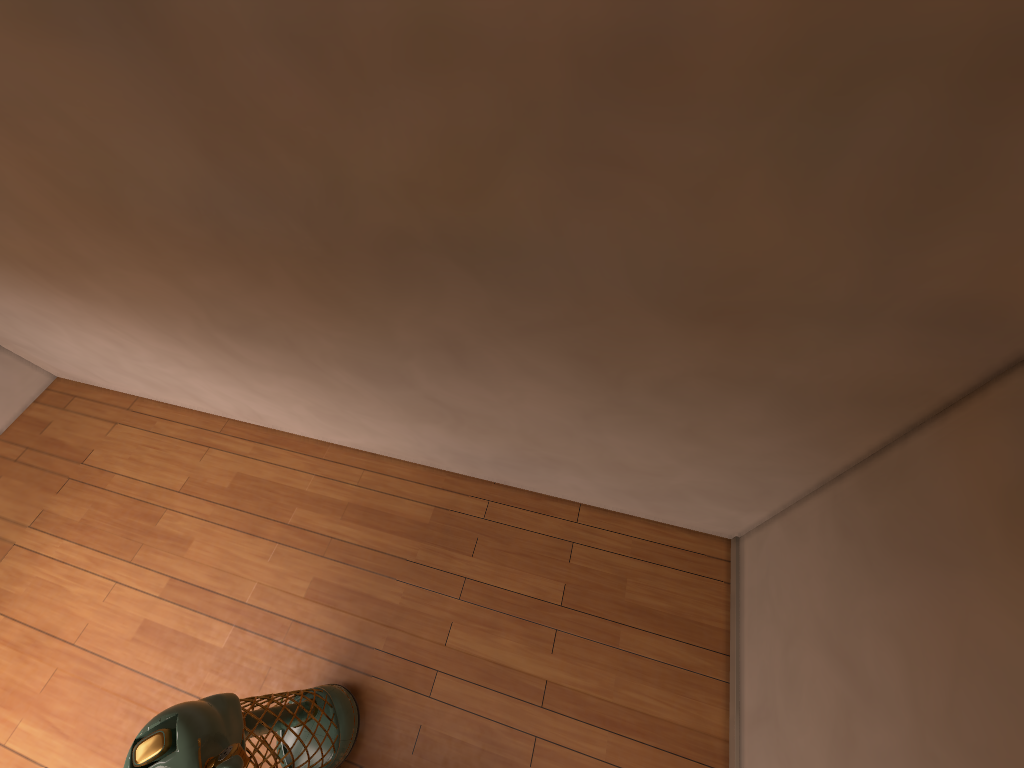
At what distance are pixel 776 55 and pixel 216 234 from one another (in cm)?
168.4

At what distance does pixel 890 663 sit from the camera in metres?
1.278

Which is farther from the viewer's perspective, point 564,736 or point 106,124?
point 564,736

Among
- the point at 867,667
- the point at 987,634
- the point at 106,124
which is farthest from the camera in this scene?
the point at 867,667

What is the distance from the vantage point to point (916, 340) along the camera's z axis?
3.539 feet

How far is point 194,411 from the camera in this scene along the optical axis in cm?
365.5

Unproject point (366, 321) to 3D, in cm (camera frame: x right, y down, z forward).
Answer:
(-58.9, -25.3, 171.1)

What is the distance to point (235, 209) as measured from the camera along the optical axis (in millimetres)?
1358

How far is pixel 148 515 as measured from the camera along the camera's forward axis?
3.177 metres

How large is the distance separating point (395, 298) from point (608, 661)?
2.335 metres

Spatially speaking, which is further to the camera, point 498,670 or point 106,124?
point 498,670

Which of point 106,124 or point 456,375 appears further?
point 456,375

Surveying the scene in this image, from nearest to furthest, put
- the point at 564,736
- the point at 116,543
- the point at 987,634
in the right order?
1. the point at 987,634
2. the point at 564,736
3. the point at 116,543

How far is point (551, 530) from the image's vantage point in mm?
2859

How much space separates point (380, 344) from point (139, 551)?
9.140 feet

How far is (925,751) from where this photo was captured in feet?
3.635

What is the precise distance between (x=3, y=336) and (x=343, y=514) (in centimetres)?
312.1

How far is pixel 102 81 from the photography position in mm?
1085

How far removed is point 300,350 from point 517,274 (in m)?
1.369

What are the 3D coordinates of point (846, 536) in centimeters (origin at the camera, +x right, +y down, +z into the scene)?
(126.8, 57.8, 160.0)

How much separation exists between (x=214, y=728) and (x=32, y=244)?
222.0 cm

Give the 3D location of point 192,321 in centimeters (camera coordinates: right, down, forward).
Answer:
(-163.3, -32.0, 215.9)

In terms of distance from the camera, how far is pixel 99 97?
1.130 metres
